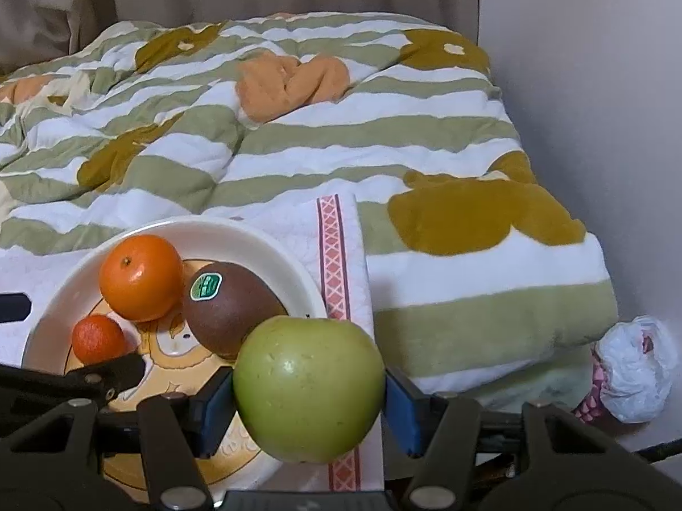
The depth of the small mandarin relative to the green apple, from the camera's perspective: farther.
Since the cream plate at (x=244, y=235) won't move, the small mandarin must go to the right in the image to meet it.
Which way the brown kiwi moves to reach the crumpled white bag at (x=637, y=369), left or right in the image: right.
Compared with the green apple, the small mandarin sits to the left in the photo.
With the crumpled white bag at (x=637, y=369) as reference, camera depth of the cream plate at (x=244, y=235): closer.
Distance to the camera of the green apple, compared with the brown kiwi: closer.
